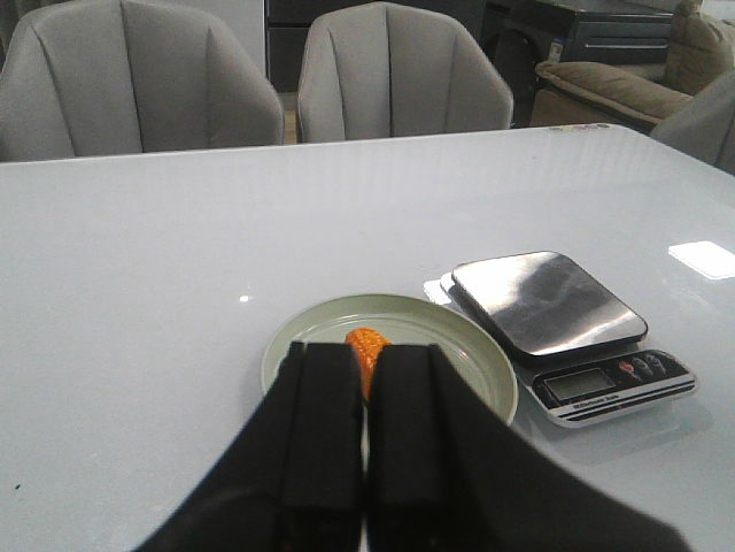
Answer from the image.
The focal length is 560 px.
Input: Estimate how far pixel column 566, row 390 lies from pixel column 685, row 384 in the physical scene. Measure in cm.
Output: Best guess: 10.2cm.
Input: Taking depth into account, what's the distance between pixel column 548, row 316 and pixel column 163, row 372 (cm)?
Output: roughly 32.8cm
Input: Judge whether pixel column 431, row 176 lies more than 100cm away from the camera. (Y/N)
Output: N
Input: What's the depth of pixel column 566, row 390 in this frame (cm)?
Output: That's 43.8cm.
Input: What's the range from the camera to pixel column 548, row 316 (cm)?
Output: 49.6cm.
Input: What is the distance between the camera and pixel column 685, row 384 (cm)?
Output: Maybe 45.5cm.
Input: Pixel column 163, row 372 vs pixel column 420, row 444: is the first one nearer the camera? (Y/N)
Output: N
